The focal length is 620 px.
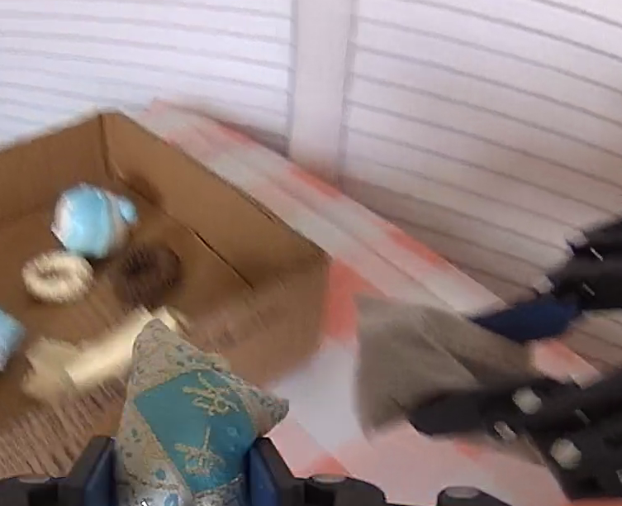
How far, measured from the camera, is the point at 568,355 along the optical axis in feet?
1.29

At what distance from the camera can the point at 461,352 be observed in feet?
0.73

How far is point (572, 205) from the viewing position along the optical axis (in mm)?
490

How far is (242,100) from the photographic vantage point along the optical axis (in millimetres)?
609

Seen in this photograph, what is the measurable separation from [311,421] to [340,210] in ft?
0.68

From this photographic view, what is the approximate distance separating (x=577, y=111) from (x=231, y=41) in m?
0.33

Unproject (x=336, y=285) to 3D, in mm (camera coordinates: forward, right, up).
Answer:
(424, 18, -22)

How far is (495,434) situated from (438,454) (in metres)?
0.15

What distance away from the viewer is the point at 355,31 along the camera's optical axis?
487mm

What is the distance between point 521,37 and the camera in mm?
434

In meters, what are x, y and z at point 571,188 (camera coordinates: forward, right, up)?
(0.484, 0.220, 0.057)

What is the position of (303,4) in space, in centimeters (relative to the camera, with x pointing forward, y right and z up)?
(48.5, 0.1, 20.6)

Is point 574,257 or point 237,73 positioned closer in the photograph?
point 574,257

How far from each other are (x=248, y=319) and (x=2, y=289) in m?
0.20

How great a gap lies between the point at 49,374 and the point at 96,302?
0.07 metres

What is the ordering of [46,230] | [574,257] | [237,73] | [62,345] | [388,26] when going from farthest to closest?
[237,73]
[388,26]
[46,230]
[62,345]
[574,257]

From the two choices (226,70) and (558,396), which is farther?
(226,70)

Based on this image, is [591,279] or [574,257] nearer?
[591,279]

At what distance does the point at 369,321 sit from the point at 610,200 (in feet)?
1.11

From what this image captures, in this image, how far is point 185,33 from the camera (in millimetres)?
590

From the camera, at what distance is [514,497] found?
0.30 m

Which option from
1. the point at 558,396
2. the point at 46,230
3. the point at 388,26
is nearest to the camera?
the point at 558,396

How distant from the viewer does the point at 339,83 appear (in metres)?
0.52
